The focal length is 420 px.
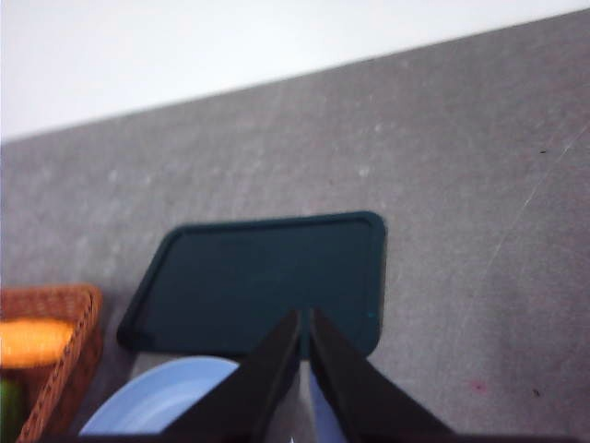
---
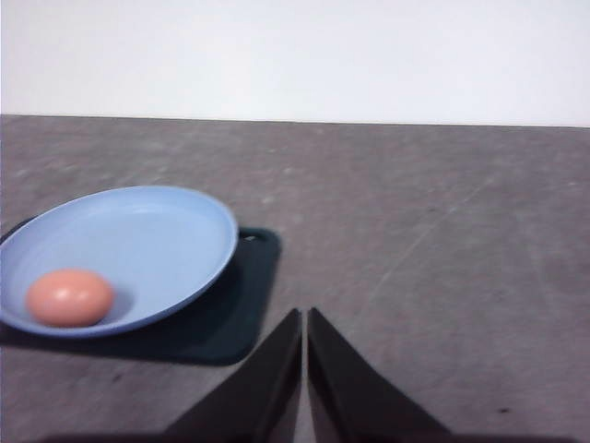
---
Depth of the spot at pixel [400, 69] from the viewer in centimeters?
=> 67.7 cm, roughly.
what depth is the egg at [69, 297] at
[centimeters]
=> 29.0 cm, roughly.
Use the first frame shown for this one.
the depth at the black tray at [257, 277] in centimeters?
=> Maybe 42.6 cm.
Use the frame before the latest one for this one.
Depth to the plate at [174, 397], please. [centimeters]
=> Maybe 36.3 cm.
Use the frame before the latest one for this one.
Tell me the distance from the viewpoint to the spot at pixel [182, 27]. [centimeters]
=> It's about 68.8 cm away.
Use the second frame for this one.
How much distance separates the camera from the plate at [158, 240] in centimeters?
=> Around 40.1 cm.
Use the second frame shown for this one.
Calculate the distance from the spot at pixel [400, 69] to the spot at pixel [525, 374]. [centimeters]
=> It's about 52.4 cm.
